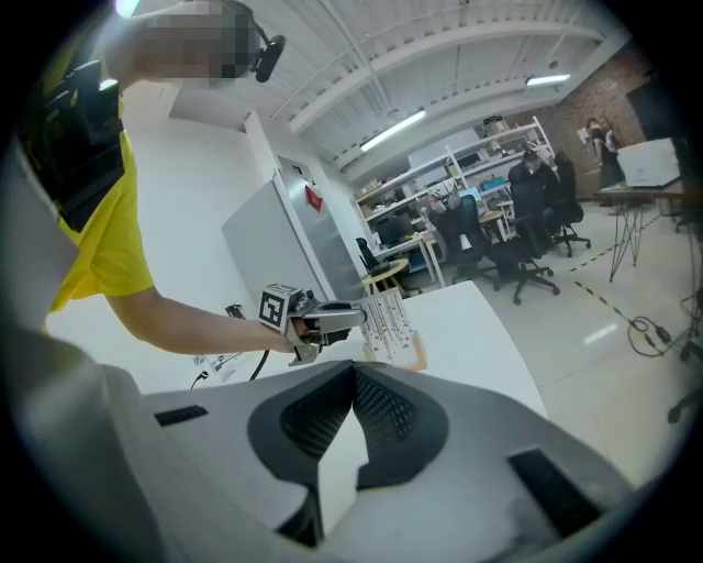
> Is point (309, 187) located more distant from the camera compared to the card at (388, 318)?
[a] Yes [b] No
a
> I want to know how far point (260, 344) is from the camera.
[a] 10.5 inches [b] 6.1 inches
a
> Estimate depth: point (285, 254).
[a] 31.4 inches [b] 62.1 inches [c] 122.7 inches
a
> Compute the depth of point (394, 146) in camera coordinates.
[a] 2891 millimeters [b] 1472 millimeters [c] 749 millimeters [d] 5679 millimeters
a
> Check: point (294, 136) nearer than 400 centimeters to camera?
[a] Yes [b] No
a
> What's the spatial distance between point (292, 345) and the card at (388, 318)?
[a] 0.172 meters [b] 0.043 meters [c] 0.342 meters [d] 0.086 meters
a
